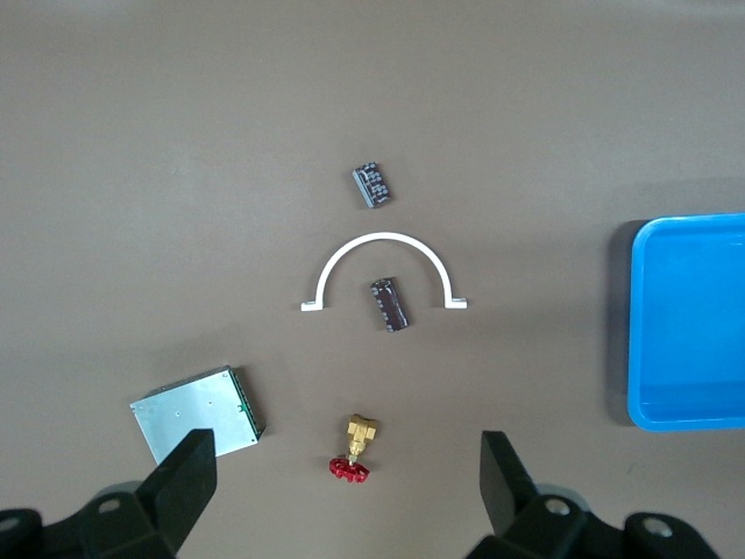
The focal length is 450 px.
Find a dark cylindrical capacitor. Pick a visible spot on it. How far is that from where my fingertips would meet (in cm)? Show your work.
Where the fingertips would meet: at (347, 455), depth: about 16.4 cm
Dark cylindrical capacitor: at (389, 304), depth: about 53.5 cm
Forward = object depth - fingertip depth = 53.5 - 16.4 = 37.1 cm
Right of the fingertips: about 2.6 cm
Down from the fingertips: about -3.9 cm
Total distance = sqrt(forward^2 + right^2 + down^2) = sqrt(37.1^2 + 2.6^2 + (-3.9)^2) = 37.4 cm
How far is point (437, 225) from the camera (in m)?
0.549
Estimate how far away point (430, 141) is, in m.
0.536
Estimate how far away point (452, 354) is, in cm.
57.1
